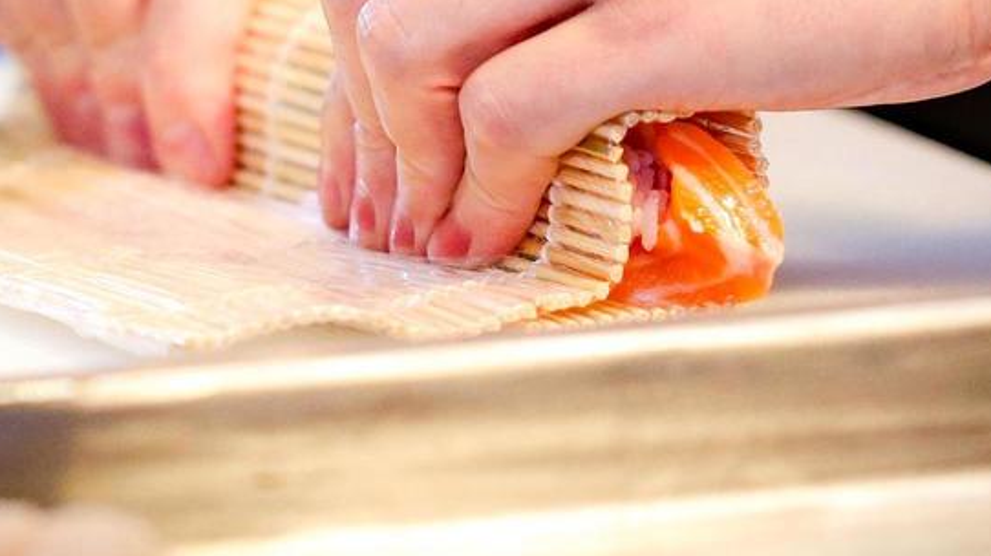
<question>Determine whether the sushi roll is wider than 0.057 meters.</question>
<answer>No.</answer>
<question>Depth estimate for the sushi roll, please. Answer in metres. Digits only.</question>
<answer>1.067</answer>
